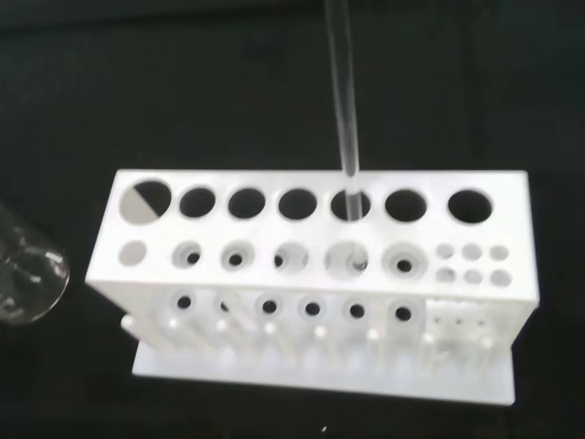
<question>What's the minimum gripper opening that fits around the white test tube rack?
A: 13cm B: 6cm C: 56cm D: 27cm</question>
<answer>A</answer>
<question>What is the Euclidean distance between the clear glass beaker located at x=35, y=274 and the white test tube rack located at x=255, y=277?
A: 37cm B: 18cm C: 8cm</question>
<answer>B</answer>
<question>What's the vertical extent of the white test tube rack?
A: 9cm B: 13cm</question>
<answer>A</answer>
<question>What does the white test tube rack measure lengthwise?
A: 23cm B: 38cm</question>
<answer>A</answer>
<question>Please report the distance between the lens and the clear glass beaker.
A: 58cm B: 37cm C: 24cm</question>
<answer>B</answer>
